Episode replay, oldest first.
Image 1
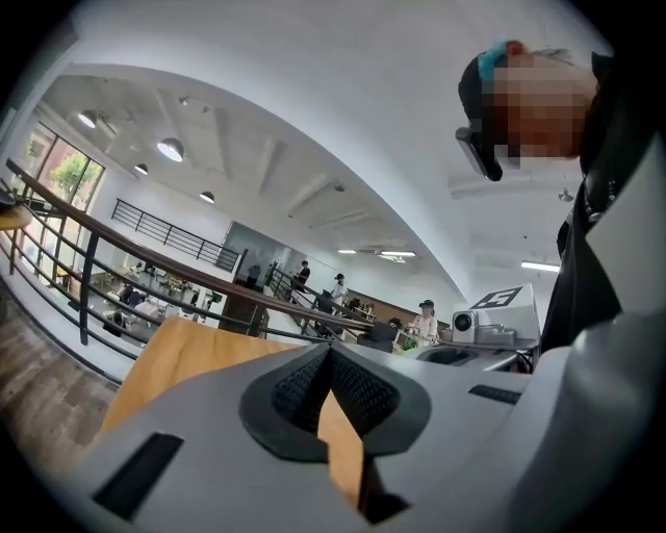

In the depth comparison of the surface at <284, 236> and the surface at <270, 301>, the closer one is the surface at <270, 301>.
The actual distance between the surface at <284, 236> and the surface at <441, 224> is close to 563 cm.
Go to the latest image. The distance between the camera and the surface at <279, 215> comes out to 615 cm.
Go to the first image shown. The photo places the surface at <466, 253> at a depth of 279 cm.
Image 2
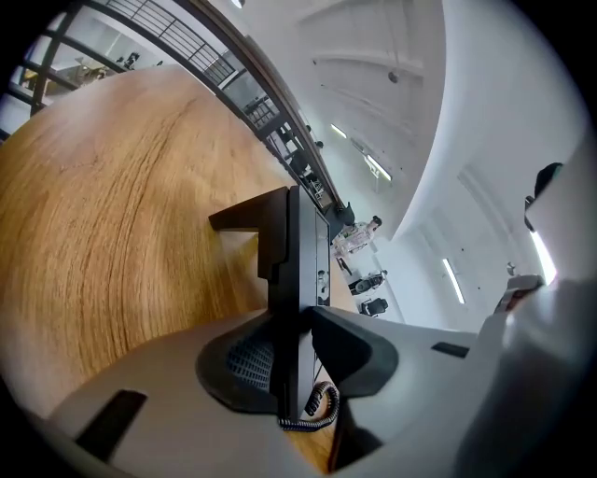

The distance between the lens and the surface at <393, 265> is 388 cm.
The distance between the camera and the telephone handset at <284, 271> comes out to 10 cm.
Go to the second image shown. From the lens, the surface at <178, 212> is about 11 cm away.
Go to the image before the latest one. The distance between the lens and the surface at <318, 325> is 291 cm.
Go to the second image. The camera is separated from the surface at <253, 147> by 43 cm.
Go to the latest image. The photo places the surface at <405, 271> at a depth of 370 cm.
